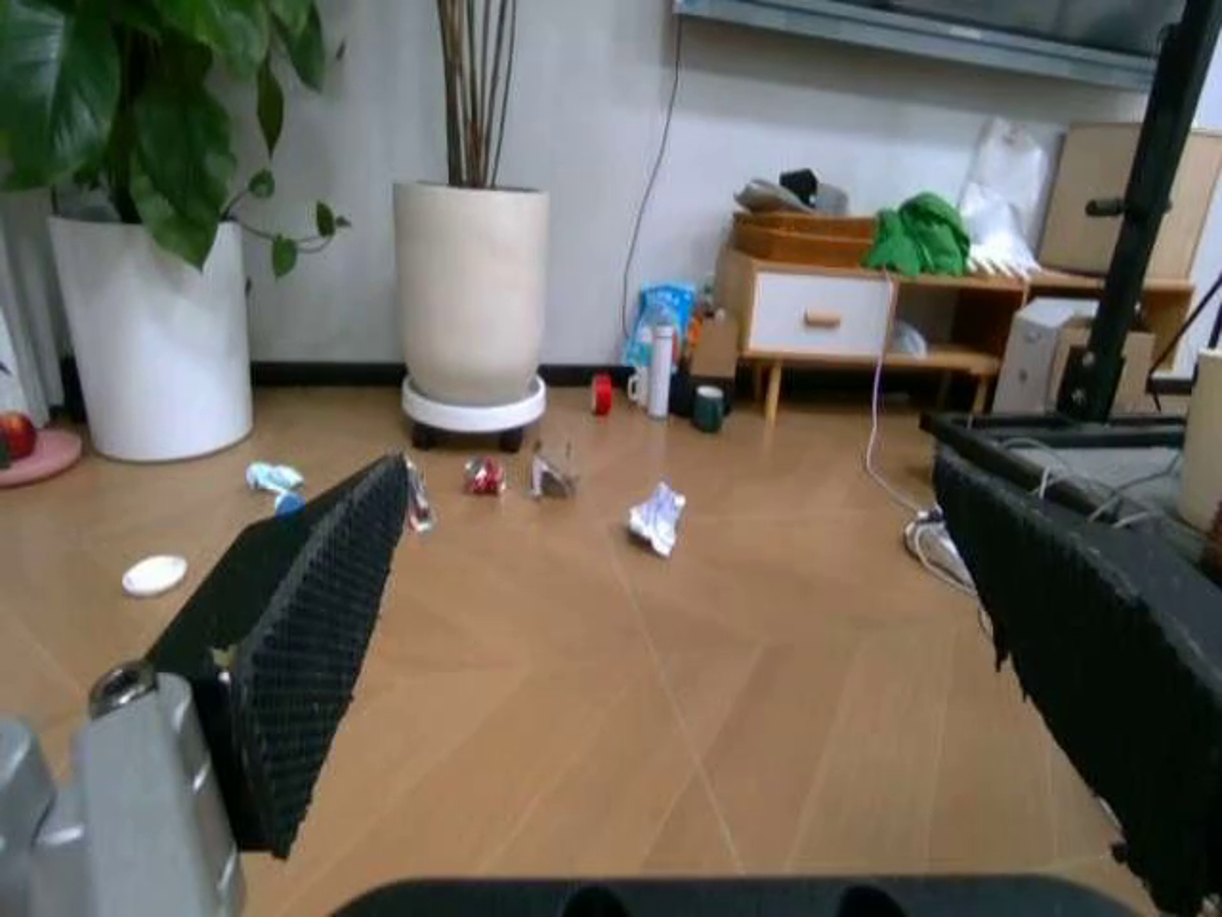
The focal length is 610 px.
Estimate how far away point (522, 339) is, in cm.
156.7
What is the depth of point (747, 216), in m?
2.027
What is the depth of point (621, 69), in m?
1.948
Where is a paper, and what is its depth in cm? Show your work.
Pixel: (655, 518)
Edges: (639, 544), (682, 494)
Size in pixels = √((682 − 639)² + (544 − 494)²) = 66 px
Actual size ≈ 13.5 cm
Depth = focal length × actual size / size in pixels = 610 × 13.5 / 66 = 124.8 cm
